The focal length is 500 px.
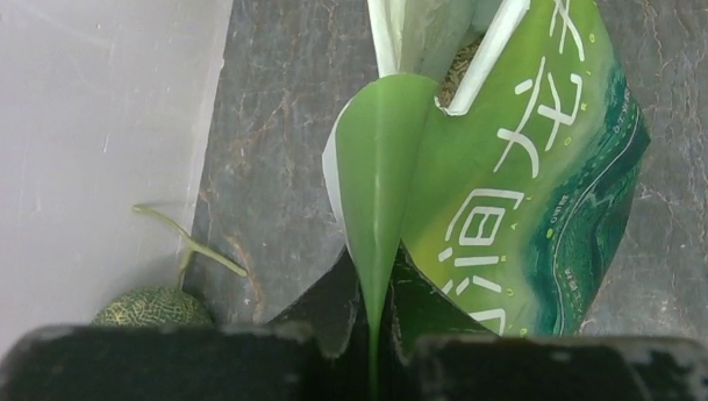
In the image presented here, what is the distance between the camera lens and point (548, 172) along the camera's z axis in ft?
0.639

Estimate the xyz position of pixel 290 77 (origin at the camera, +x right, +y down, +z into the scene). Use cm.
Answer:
(-6.1, -12.0, 48.4)

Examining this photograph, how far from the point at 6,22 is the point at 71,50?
0.165ft

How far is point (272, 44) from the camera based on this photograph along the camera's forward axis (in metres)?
0.494

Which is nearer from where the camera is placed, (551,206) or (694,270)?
(551,206)

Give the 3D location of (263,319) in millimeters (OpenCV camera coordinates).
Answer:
(-90, 119, 518)

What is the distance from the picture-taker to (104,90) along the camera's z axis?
465mm

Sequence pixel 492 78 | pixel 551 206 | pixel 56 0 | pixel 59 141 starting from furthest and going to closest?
pixel 59 141 → pixel 56 0 → pixel 551 206 → pixel 492 78

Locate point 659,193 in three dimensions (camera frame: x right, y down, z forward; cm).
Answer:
(20.0, -0.4, 31.5)

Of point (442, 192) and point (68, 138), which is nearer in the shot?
point (442, 192)

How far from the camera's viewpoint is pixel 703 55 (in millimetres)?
296

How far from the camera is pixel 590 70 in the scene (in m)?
0.190

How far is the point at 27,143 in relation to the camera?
431 mm

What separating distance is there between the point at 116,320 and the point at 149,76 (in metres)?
0.232

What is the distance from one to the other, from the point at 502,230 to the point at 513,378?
162 millimetres

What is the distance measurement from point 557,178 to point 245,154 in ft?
1.229

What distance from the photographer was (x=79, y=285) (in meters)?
0.504

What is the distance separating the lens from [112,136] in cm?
48.5

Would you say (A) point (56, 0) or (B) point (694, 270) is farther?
(A) point (56, 0)

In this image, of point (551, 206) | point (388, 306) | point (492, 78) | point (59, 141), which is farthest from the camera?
point (59, 141)

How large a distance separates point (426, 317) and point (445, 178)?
7.2 cm

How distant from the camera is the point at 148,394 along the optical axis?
32 millimetres

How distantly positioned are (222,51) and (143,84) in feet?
0.292
